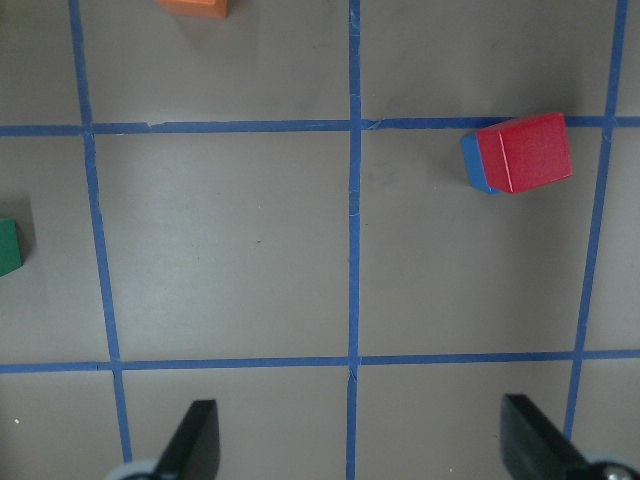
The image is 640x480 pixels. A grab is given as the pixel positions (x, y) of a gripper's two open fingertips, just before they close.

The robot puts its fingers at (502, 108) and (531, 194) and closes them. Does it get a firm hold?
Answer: Yes

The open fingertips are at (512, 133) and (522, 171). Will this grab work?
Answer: No

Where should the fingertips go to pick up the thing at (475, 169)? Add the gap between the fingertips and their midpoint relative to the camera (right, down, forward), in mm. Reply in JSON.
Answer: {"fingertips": [[492, 200], [546, 103]], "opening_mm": 85, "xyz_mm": [158, -70, 373]}

